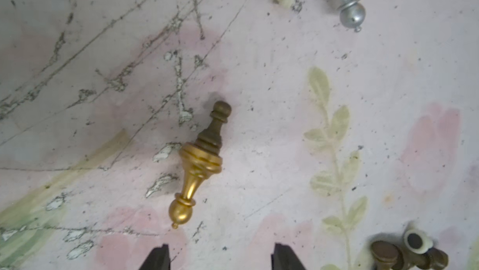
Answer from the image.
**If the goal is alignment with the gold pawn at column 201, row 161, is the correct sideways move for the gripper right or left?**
left

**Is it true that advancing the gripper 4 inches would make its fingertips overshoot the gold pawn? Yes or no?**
yes

